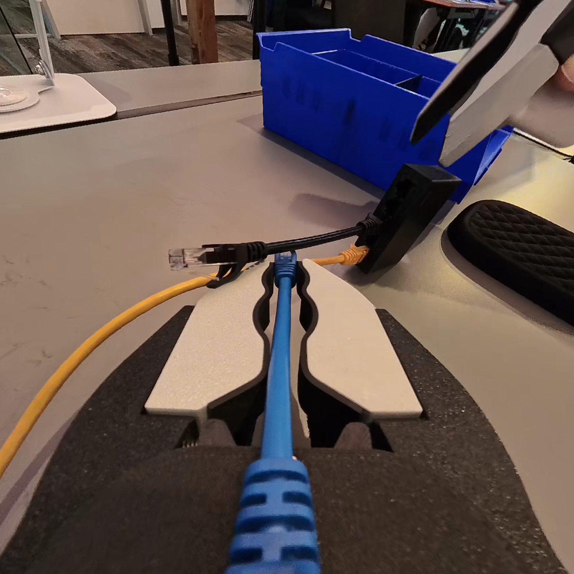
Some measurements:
the spot at [79, 572] or the spot at [361, 98] nearer to camera spot at [79, 572]
the spot at [388, 410] or the spot at [83, 77] nearer to camera spot at [388, 410]
the spot at [309, 572] or the spot at [569, 525] nearer to camera spot at [309, 572]
